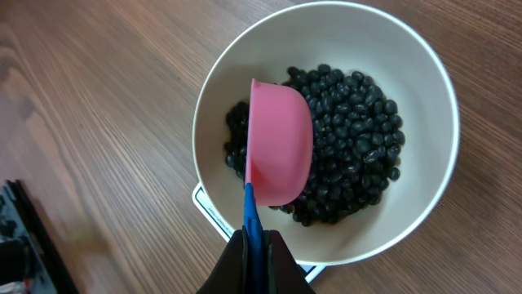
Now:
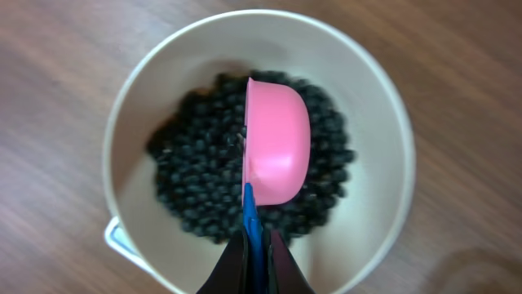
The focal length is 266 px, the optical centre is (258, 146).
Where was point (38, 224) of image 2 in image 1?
[152, 180]
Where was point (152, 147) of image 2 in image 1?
[229, 119]
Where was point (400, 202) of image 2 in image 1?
[434, 183]
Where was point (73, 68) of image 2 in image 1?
[191, 68]
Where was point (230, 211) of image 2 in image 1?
hidden
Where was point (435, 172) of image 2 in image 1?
out of view
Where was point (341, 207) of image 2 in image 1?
[388, 196]
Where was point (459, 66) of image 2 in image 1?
out of view
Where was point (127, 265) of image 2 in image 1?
[203, 224]
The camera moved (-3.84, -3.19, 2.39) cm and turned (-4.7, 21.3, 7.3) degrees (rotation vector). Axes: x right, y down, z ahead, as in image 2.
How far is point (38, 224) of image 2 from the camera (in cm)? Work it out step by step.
In image 1: (152, 180)
Lens distortion: small
With the camera's turn undone = (152, 180) rotated by (4.7, -21.3, -7.3) degrees = (18, 188)
Shift in y = 188 − 224 = -36 px
Pixels from centre = 188 − 146 = 42 px
Depth = (focal length × move down − pixels from centre × move ahead) ÷ shift = (266 × (-3.19) − 42 × 2.39) ÷ (-36) = (-848.54 − 100.38) ÷ (-36) = -948.92 ÷ (-36) = 26.4 cm
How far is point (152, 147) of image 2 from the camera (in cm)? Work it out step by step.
In image 1: (229, 119)
Lens distortion: small
With the camera's turn undone = (229, 119) rotated by (4.7, -21.3, -7.3) degrees = (113, 103)
Shift in y = 103 − 147 = -44 px
Pixels from centre = 103 − 146 = -43 px
Depth = (focal length × move down − pixels from centre × move ahead) ÷ shift = (266 × (-3.19) − (-43) × 2.39) ÷ (-44) = (-848.54 − (-102.77)) ÷ (-44) = -745.77 ÷ (-44) = 16.9 cm
